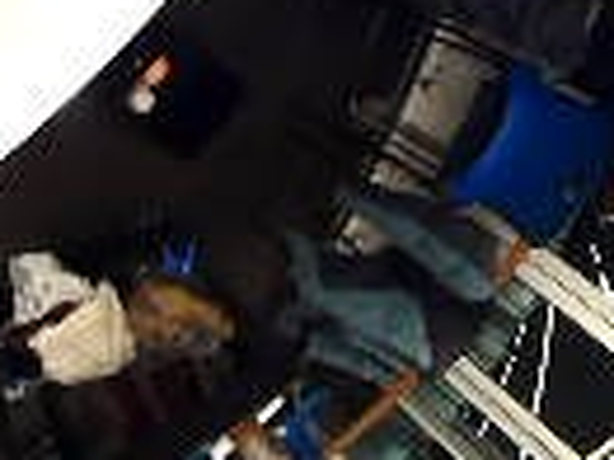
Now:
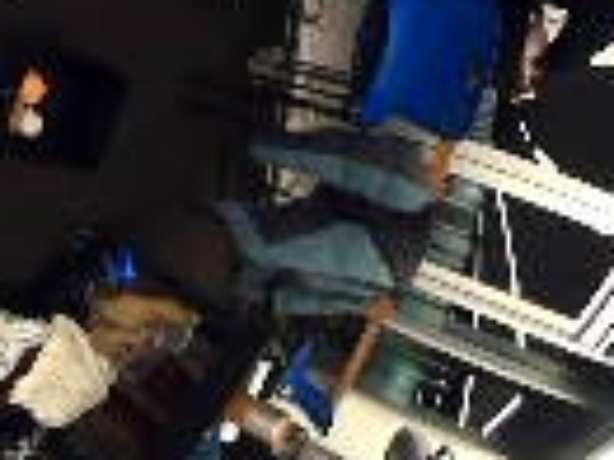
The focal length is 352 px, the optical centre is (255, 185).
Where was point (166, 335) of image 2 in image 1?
[194, 338]
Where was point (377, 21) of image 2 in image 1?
[492, 105]
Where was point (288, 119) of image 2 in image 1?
[374, 171]
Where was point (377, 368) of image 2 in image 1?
[371, 442]
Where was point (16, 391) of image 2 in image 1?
[37, 336]
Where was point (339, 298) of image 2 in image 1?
[371, 361]
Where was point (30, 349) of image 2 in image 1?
[66, 303]
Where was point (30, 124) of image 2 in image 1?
[142, 101]
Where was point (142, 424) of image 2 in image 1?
[138, 411]
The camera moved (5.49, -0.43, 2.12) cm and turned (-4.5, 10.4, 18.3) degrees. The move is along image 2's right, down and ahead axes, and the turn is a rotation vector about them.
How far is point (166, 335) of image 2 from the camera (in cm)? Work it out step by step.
In image 1: (194, 338)
Lens distortion: too large to triangulate
Depth by eye ≈ 129.5 cm
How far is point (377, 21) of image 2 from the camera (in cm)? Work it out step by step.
In image 1: (492, 105)
Lens distortion: too large to triangulate
Depth by eye ≈ 105.9 cm
